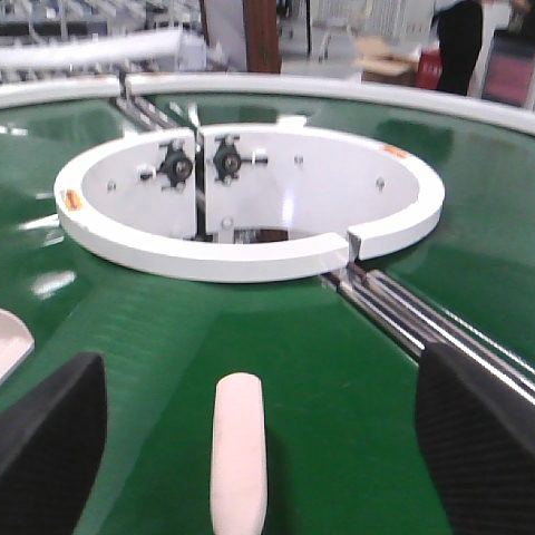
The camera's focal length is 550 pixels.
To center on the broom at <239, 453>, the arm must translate left.
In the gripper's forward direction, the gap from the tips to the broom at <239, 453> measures 21 cm.
